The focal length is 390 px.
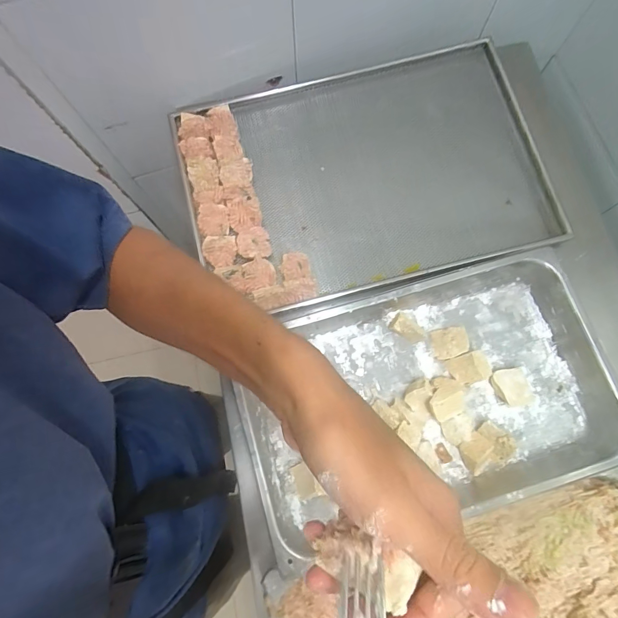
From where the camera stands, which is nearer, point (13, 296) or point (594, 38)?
point (13, 296)

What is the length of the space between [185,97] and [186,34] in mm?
122

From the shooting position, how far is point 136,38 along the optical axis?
0.614 m

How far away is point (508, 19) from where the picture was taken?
0.802 metres

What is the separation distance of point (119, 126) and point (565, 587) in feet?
3.354

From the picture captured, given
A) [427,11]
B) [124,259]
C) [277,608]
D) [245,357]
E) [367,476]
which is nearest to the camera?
[367,476]

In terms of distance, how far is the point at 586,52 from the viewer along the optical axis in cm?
91.5

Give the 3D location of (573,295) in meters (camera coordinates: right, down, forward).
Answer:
(0.412, -0.021, 0.605)

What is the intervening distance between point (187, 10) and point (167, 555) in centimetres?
74.6

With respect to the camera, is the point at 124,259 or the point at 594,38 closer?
the point at 124,259

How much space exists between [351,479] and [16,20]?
2.382ft

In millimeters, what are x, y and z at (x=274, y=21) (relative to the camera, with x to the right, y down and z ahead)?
(-63, -521, 701)

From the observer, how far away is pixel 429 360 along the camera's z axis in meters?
0.607

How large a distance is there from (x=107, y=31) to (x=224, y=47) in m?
0.205

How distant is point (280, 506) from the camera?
0.529 m

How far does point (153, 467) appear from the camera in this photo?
1.303 ft

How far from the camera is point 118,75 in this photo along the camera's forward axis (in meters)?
0.666

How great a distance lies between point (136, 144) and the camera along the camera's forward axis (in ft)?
2.634

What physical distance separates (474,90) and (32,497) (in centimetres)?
83.9

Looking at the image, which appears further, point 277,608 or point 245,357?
point 277,608

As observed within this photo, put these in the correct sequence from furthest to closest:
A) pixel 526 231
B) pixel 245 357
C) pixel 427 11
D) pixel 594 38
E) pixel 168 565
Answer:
pixel 594 38 > pixel 427 11 > pixel 526 231 > pixel 168 565 > pixel 245 357

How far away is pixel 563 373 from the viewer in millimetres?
620

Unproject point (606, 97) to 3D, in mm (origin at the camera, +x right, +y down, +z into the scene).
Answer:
(729, -518, 948)
